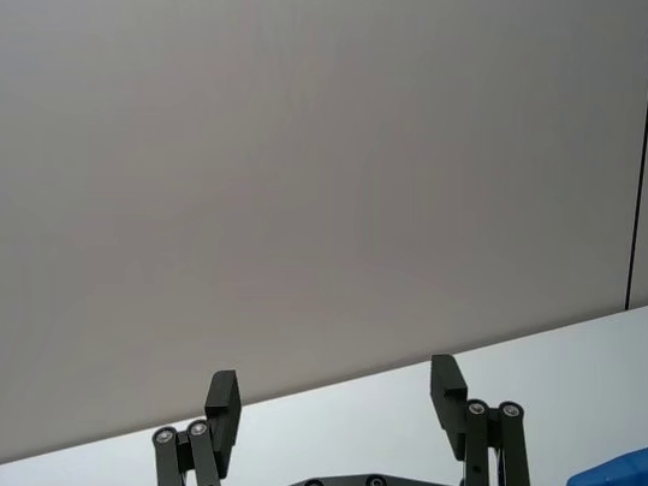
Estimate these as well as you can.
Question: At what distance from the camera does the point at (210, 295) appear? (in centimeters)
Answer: ~48.4 cm

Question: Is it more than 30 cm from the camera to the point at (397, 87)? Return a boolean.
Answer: true

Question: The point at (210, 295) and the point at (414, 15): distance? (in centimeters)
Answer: ~32.8 cm

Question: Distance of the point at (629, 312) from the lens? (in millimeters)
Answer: ~581 mm

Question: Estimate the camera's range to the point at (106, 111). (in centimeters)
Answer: ~39.5 cm

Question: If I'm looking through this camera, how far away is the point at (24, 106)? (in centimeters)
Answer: ~38.3 cm

